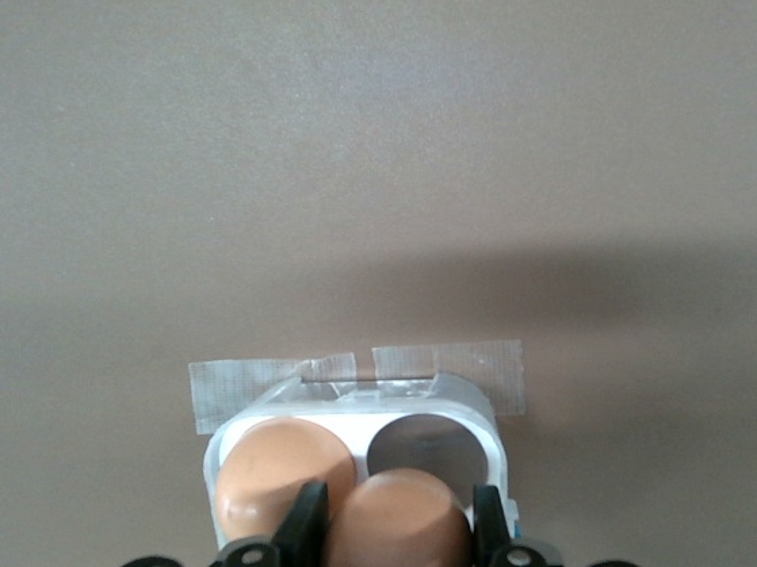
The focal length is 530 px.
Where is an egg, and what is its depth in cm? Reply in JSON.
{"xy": [287, 452], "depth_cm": 16.4}
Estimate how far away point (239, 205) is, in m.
0.192
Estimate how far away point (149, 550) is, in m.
0.228
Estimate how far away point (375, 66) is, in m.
0.179
